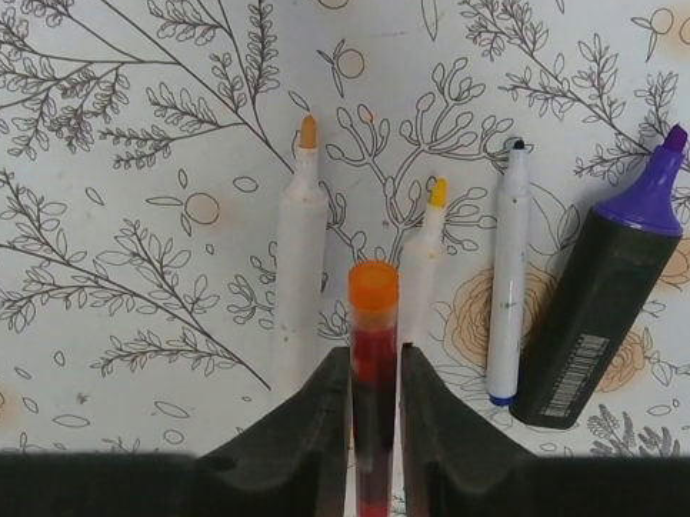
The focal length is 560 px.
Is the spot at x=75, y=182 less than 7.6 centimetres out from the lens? No
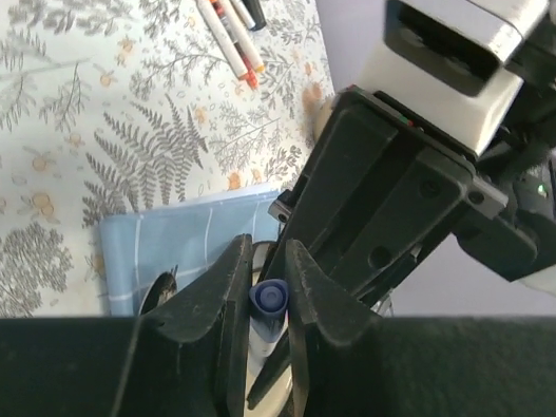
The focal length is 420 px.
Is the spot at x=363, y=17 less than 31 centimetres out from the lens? No
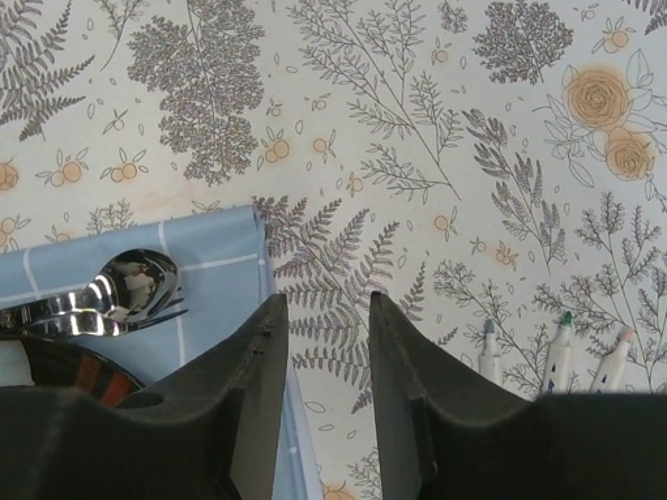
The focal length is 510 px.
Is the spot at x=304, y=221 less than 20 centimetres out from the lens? No
